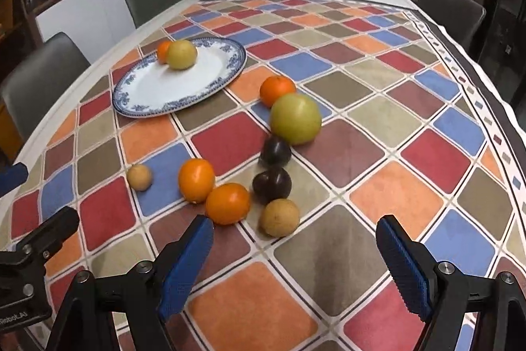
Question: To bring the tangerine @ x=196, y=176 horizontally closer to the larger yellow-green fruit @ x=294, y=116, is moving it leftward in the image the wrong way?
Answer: Yes.

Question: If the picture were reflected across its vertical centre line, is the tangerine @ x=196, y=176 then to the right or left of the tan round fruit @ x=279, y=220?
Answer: Right.

